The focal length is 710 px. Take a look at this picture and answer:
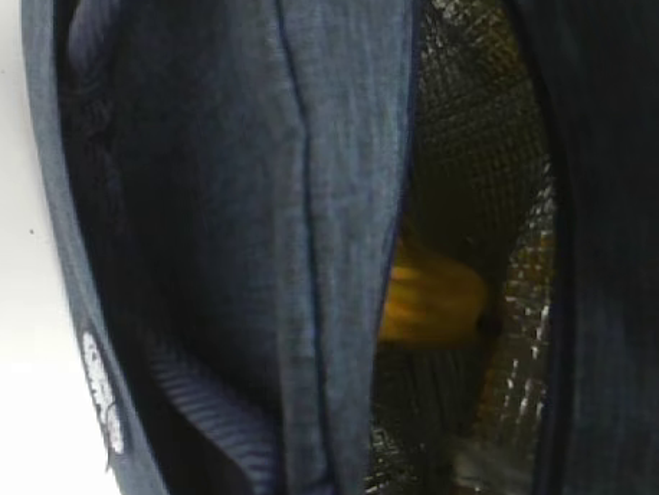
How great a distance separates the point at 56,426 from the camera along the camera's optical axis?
28.1 centimetres

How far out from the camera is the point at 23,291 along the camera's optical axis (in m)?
0.280

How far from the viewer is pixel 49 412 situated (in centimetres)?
28.0

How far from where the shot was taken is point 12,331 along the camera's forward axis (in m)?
0.278

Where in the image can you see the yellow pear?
(430, 298)

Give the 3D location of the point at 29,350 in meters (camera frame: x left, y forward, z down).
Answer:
(0.119, 0.279, 0.041)

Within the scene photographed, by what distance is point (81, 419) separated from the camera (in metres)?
0.283

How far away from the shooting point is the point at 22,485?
0.910ft

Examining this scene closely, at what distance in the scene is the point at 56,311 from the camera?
11.14 inches

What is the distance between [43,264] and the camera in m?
0.282
